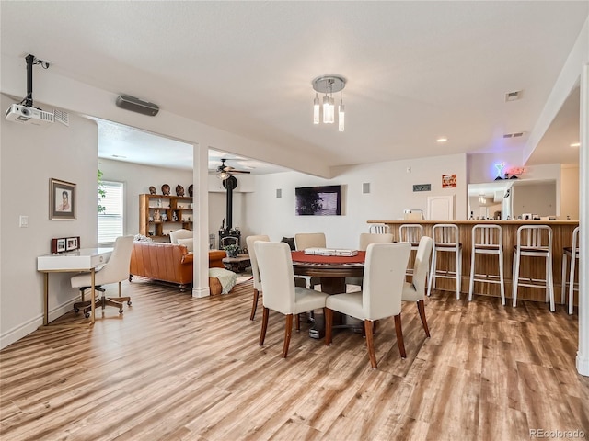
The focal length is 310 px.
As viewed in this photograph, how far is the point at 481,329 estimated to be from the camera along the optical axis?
3131 mm

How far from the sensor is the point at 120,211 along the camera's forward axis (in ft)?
23.5

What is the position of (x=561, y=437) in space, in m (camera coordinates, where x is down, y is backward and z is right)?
(1.10, -1.55, 1.35)

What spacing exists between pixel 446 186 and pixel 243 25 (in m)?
5.69

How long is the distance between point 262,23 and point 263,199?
7233mm

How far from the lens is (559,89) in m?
2.98

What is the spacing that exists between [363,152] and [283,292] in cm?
459

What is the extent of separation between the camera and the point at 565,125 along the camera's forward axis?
136 inches

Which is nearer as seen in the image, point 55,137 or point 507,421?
point 507,421

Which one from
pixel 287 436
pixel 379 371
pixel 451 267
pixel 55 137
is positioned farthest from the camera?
pixel 451 267

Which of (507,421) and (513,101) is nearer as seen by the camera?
(507,421)

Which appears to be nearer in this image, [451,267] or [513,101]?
[513,101]

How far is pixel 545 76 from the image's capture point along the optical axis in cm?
296

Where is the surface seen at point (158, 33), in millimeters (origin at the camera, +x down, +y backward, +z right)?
(-1410, -2299, -1022)

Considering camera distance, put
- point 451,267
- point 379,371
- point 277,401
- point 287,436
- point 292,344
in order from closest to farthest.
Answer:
point 287,436, point 277,401, point 379,371, point 292,344, point 451,267

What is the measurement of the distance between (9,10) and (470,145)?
6.31 m

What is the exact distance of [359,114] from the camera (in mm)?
4047

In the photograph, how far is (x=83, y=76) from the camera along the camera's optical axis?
3037mm

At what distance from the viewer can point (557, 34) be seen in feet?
7.51

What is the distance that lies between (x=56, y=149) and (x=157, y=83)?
1.50 meters

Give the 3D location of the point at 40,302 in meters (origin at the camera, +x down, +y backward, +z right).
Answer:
(0.87, -3.21, -2.68)

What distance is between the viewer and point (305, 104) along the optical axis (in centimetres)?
370

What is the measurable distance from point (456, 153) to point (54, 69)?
6.63 metres
